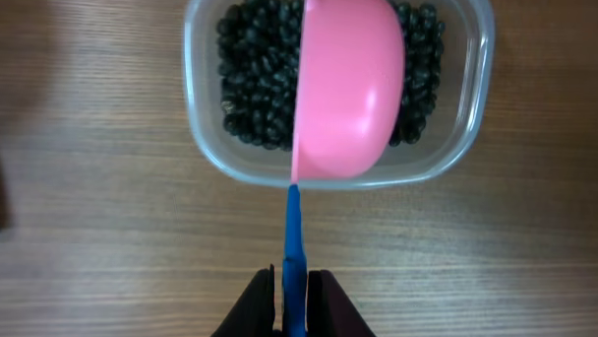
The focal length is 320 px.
Which of the two, the surface at column 27, row 139 or the surface at column 480, row 282, is further from the camera? Answer in a sentence.
Between the surface at column 27, row 139 and the surface at column 480, row 282, the one lying at greater depth is the surface at column 480, row 282.
Which of the two, the surface at column 125, row 7 or the surface at column 581, row 235, is further from the camera? Answer in a sentence.
Between the surface at column 125, row 7 and the surface at column 581, row 235, the one lying at greater depth is the surface at column 581, row 235.
Can you tell how far the surface at column 190, row 236 is from the camera in centimetres? Roughly is fine. Answer in a sentence.
The distance from the camera to the surface at column 190, row 236 comes out to 26cm.
Is the surface at column 584, row 97 less than 10cm out from the lens?
no
